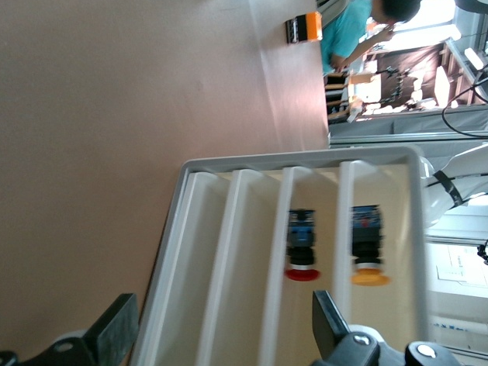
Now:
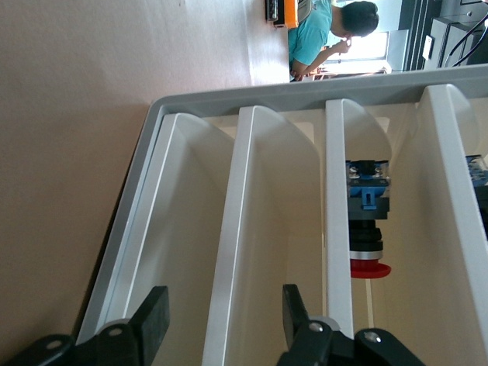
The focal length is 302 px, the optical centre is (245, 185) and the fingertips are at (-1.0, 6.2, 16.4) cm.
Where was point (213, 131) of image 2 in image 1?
[221, 180]
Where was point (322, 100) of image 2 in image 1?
[283, 165]
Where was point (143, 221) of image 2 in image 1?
[177, 243]
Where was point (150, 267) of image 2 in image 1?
[183, 266]
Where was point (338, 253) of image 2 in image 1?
[275, 270]
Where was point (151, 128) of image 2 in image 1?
[181, 182]
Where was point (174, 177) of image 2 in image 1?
[198, 209]
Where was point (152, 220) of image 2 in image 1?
[183, 239]
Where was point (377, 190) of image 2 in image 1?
[308, 228]
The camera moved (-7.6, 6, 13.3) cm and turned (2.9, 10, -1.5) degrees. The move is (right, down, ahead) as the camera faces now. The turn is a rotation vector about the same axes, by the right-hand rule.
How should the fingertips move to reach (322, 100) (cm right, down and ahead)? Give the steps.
Same point in image 1: (283, 165)
Lens distortion: small
Corrected for the turn = (283, 165) rotated by (-2.9, -10, 1.5) degrees = (230, 181)
Shift in x = 230 − 322 = -92 px
Pixels from centre = 230 − 245 = -15 px
Depth = (focal length × move right − pixels from centre × move ahead) ÷ shift = (302 × (-7.6) − (-15) × 13.3) ÷ (-92) = (-2295.2 − (-199.5)) ÷ (-92) = -2095.7 ÷ (-92) = 22.8 cm
Right of the camera = (x − centre x) × depth ÷ focal length = (322 − 245) × 22.8 ÷ 302 = 5.8 cm
Down from the camera = (y − centre y) × depth ÷ focal length = (100 − 185) × 22.8 ÷ 302 = -6.4 cm
Offset = (right, down, depth) − fingertips = (5.8, -6.4, 22.8) − (-1.0, 6.2, 16.4) = (6.8, -12.6, 6.4) cm
If I closed now, would that point be between the fingertips? no
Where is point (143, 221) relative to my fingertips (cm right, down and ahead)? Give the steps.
Same point in image 1: (177, 243)
Lens distortion: small
Corrected for the turn = (177, 243) rotated by (-2.9, -10, 1.5) degrees = (116, 260)
Shift in y = 260 − 221 = 39 px
Pixels from centre = 260 − 185 = 75 px
Depth = (focal length × move down − pixels from centre × move ahead) ÷ shift = (302 × 6 − 75 × 13.3) ÷ 39 = (1812 − 997.5) ÷ 39 = 814.5 ÷ 39 = 20.9 cm
Right of the camera = (x − centre x) × depth ÷ focal length = (143 − 245) × 20.9 ÷ 302 = -7.1 cm
Down from the camera = (y − centre y) × depth ÷ focal length = (221 − 185) × 20.9 ÷ 302 = 2.5 cm
Offset = (right, down, depth) − fingertips = (-7.1, 2.5, 20.9) − (-1.0, 6.2, 16.4) = (-6.1, -3.7, 4.5) cm
If I closed now, would that point be between the fingertips? no
